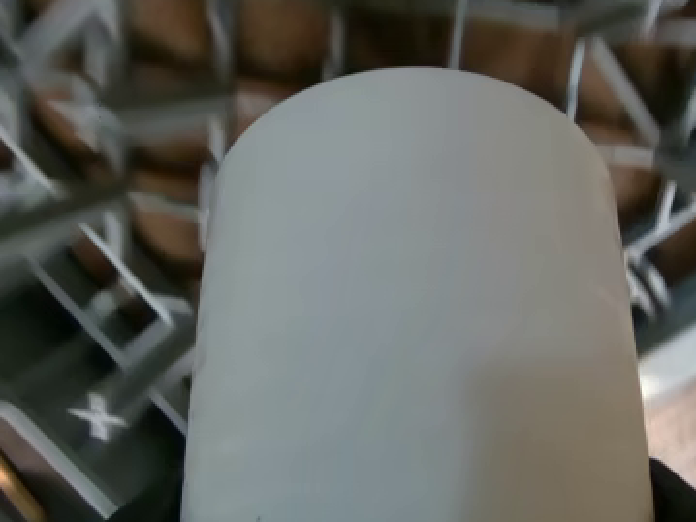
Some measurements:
<question>Using depth, how far is the surface at [80, 167] from the surface at [346, 365]? (Unit: centimetres)</question>
<answer>19.8 cm</answer>
<question>Using depth, how far is the surface at [179, 37] from the surface at [404, 65]? (Unit: centimetres)</question>
<answer>7.6 cm</answer>
<question>Using depth, how far is the surface at [43, 274] from the surface at [229, 348]? (Unit: centimetres)</question>
<answer>18.7 cm</answer>
<question>Is the surface at [359, 387] at a shallower depth than the surface at [43, 274]? (yes/no)</question>
<answer>yes</answer>
